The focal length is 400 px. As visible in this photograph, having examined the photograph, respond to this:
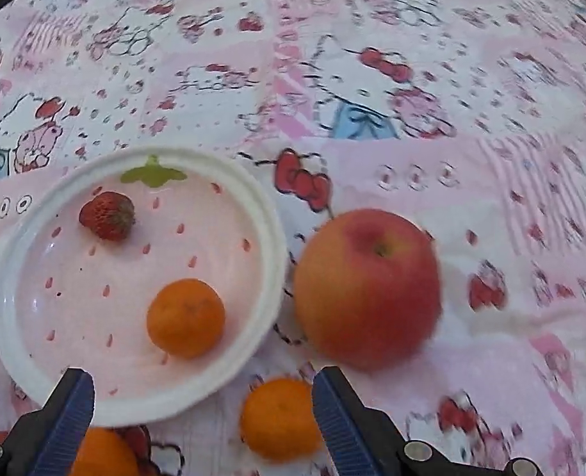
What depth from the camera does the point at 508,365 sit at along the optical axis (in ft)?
0.629

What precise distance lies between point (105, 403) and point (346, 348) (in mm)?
132

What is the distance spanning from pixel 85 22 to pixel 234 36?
22.9 centimetres

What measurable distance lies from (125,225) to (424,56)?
1.001 feet

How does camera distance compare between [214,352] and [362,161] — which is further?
[362,161]

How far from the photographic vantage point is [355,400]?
9.5cm

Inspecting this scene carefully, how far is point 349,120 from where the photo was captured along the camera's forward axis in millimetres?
286

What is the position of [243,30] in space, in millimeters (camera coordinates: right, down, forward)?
(-42, -224, 382)

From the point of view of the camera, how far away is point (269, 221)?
240 millimetres

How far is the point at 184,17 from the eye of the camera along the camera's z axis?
0.403 meters

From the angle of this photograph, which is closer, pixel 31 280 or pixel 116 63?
pixel 31 280

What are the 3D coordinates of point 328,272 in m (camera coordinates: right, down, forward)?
(0.017, 0.016, 0.182)

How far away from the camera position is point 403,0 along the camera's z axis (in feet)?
1.311

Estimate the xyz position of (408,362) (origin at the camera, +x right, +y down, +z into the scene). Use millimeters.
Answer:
(66, 66, 205)

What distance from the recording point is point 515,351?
0.196m

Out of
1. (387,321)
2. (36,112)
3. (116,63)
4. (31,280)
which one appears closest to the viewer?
(387,321)

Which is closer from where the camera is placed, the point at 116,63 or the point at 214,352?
the point at 214,352

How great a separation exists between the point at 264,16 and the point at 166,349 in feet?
1.199

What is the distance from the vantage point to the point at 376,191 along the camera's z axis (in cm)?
25.9

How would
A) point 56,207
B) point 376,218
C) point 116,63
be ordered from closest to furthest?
point 376,218, point 56,207, point 116,63

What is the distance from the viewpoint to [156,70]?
13.72 inches

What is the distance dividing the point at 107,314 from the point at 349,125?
217 mm

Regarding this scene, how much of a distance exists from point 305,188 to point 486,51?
0.269m
